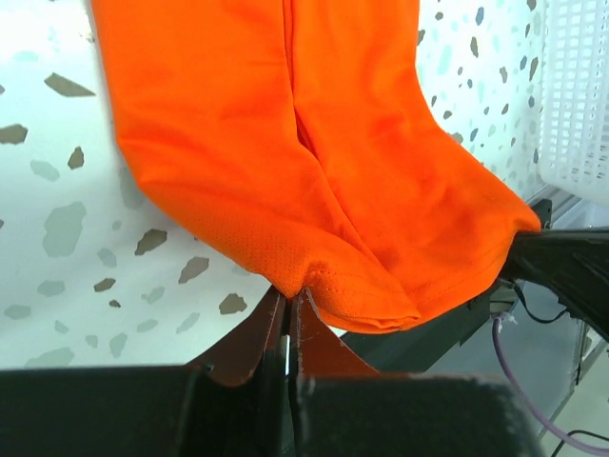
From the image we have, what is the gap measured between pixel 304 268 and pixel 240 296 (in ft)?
0.377

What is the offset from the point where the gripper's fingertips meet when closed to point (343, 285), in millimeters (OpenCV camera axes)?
(22, -2, 4)

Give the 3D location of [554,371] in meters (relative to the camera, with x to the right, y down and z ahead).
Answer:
(0.468, 0.269, 0.704)

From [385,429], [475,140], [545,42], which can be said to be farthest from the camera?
[545,42]

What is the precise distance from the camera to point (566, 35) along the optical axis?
38.9cm

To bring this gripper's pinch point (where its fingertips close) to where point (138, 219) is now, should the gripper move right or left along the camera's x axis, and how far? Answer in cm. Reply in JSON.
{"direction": "left", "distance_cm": 8.2}

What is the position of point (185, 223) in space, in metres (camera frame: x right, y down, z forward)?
(-0.062, -0.004, 0.184)

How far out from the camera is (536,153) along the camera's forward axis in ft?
1.513

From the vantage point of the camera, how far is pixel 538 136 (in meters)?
0.452

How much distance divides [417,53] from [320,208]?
0.161 metres

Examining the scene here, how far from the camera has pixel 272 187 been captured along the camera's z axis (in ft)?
0.698

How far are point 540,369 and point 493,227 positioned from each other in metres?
0.593

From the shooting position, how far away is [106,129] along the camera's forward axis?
17.4 centimetres

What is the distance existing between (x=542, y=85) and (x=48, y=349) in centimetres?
52.3

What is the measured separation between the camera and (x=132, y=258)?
196 millimetres

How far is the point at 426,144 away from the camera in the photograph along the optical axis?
274 mm

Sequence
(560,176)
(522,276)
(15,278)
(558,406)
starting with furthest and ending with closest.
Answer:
(558,406)
(560,176)
(522,276)
(15,278)

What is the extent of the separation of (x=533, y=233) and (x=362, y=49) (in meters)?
0.161

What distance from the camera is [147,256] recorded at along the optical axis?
20.0cm

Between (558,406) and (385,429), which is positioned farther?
(558,406)

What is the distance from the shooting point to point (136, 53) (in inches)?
6.69

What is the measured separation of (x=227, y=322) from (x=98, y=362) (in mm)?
76

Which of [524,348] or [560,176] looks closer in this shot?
[560,176]

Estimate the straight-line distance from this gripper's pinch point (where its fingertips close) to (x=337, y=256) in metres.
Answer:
0.024

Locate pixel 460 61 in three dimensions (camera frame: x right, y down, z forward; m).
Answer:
(0.132, -0.151, 0.326)

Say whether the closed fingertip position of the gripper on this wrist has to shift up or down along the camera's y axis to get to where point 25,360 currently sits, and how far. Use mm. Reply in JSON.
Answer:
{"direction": "down", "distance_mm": 37}

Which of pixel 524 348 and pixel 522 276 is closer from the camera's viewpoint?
pixel 522 276
